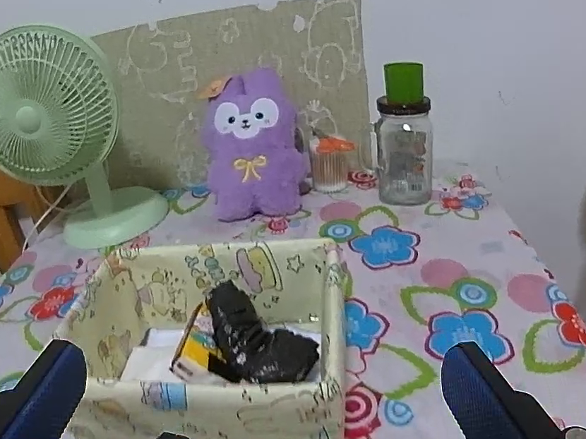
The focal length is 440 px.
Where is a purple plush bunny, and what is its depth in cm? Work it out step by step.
Pixel: (256, 173)
Opposite edges: (208, 150), (294, 139)
Span in pixels = sqrt((294 - 208)**2 + (150 - 139)**2) = 87 px
Actual span ~ 12.0 cm
Depth = focal length * actual span / span in pixels = 440 * 12.0 / 87 = 60.7 cm
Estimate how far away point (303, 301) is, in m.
0.36
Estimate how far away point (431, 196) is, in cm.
56.4
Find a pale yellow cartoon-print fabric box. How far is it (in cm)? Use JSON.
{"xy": [244, 428], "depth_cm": 22.8}
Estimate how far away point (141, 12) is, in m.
0.60
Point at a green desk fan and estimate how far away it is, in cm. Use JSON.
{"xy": [44, 109], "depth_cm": 45.2}
